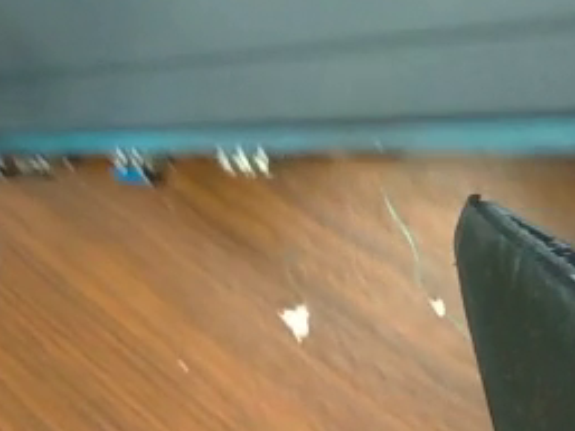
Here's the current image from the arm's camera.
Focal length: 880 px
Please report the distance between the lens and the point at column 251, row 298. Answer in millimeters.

Around 252 millimeters.

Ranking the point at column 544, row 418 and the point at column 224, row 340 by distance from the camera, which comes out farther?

The point at column 224, row 340.

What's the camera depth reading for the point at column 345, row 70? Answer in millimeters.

Around 177 millimeters.

